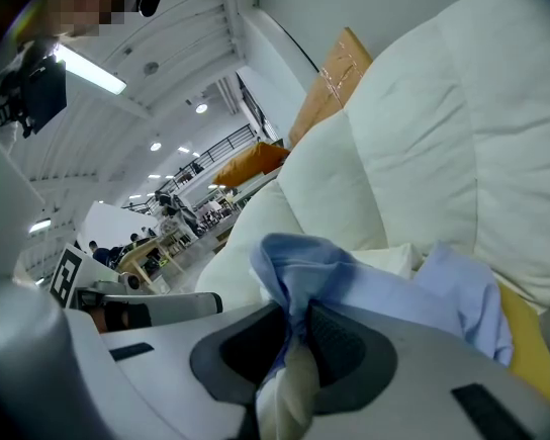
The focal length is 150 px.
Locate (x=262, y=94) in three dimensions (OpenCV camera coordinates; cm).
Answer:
(-32.0, -255.5, 261.1)

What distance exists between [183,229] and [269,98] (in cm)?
336.6

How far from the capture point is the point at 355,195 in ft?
0.805

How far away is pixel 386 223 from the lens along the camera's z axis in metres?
0.206

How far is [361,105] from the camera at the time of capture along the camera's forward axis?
0.704 feet

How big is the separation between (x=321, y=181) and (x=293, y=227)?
117 mm

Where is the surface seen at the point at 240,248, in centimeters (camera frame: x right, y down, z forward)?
(-8.1, 6.5, 34.5)

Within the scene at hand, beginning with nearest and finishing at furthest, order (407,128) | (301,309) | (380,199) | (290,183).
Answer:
(301,309)
(407,128)
(380,199)
(290,183)

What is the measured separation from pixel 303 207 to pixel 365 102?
0.240 m

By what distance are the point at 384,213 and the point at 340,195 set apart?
8.6 cm

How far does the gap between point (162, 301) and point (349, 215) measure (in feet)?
0.918

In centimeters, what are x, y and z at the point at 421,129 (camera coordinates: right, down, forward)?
(17.3, -11.4, 11.9)

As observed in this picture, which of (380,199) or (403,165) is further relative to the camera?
(380,199)

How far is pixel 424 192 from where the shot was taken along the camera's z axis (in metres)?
0.133

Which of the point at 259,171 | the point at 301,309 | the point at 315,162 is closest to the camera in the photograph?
the point at 301,309

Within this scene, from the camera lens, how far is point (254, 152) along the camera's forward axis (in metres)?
0.754

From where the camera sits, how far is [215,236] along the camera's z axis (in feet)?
8.754

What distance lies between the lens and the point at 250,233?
35.8 cm

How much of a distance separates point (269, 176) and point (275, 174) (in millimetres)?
31

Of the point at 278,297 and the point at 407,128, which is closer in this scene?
the point at 278,297

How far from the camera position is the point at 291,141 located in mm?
2540

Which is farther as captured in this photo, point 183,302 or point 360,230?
point 360,230

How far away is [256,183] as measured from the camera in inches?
29.75
